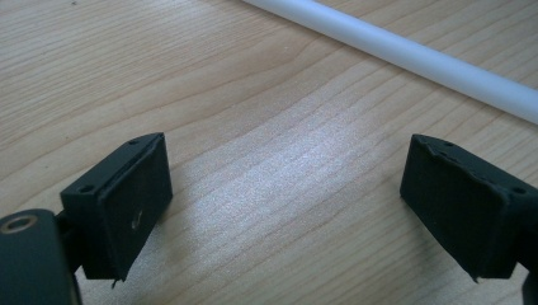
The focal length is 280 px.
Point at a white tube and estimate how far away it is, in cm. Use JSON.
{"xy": [495, 90], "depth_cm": 11.5}
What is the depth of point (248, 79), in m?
0.122
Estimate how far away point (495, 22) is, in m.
0.138
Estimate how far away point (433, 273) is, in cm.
9.0
